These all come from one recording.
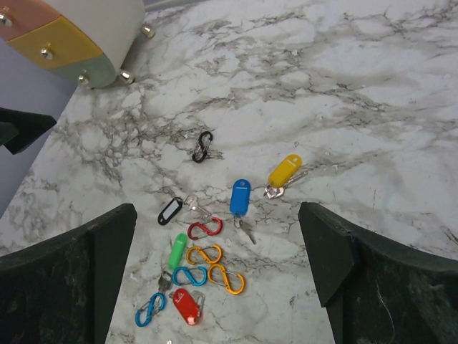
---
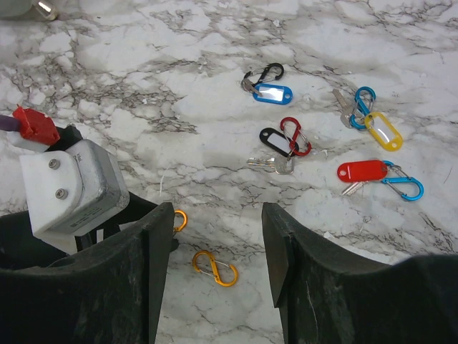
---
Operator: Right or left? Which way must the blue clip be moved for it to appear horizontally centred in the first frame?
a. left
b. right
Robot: b.
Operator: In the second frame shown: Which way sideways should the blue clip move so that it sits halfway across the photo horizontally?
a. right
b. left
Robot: b.
